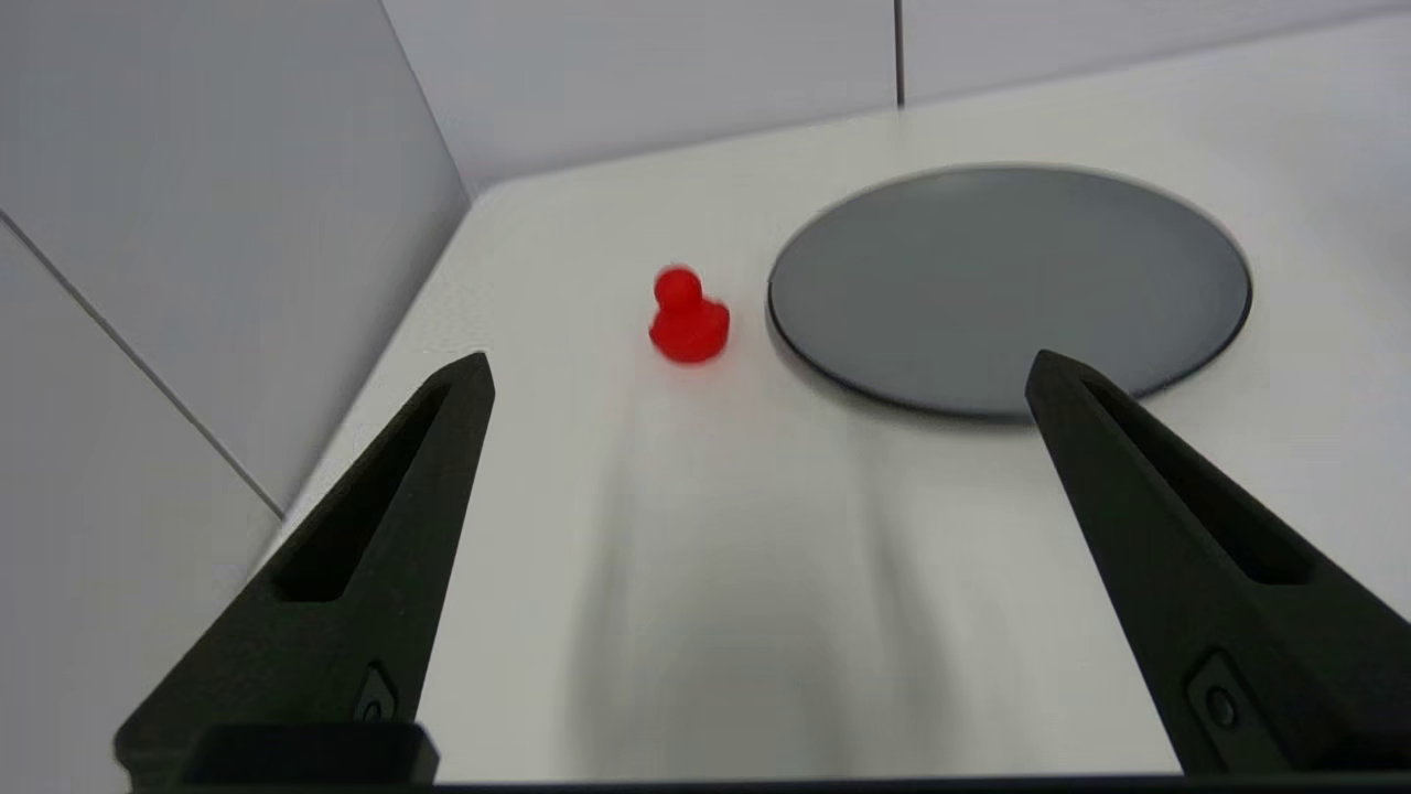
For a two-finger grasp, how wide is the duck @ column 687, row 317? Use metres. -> 0.040 metres
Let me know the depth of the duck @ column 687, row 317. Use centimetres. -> 37.9 centimetres
